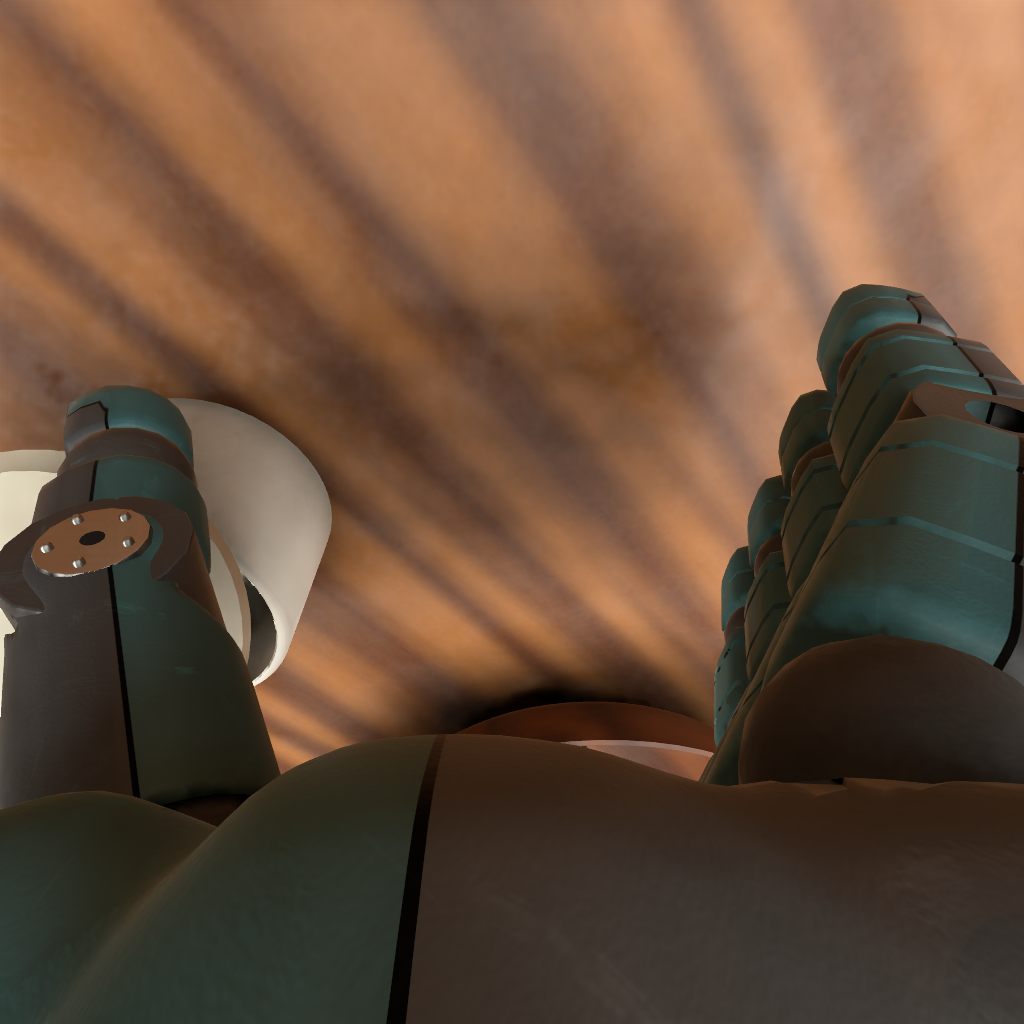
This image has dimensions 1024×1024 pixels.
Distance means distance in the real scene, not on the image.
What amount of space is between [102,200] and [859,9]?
229 millimetres

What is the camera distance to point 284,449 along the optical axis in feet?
0.781

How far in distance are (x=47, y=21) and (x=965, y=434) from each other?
23.9cm

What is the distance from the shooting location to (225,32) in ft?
0.543

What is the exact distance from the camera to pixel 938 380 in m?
0.097

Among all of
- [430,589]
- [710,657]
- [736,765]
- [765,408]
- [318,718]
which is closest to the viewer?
[736,765]

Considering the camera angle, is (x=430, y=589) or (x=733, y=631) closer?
(x=733, y=631)

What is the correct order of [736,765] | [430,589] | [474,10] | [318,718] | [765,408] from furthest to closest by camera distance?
1. [318,718]
2. [430,589]
3. [765,408]
4. [474,10]
5. [736,765]

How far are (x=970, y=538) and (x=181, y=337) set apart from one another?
23.7 cm

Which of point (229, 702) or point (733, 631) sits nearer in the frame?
point (229, 702)

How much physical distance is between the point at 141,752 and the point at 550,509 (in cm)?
20.2

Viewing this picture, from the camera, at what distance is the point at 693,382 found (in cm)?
23.0

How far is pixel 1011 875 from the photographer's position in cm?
3.3

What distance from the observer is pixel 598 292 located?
0.687 feet

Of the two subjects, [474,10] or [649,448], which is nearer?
[474,10]

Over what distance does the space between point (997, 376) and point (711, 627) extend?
0.231 metres

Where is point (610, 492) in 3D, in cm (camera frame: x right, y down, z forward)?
(4.3, -0.8, 26.1)

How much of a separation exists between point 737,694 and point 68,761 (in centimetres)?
13.8

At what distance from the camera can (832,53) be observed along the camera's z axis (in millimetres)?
170

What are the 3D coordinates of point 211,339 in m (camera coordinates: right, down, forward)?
(-0.109, -0.063, 0.218)

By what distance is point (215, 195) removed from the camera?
19.0 cm

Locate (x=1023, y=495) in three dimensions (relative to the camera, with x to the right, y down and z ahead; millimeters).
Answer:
(58, -2, 68)

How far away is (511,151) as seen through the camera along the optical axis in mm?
183
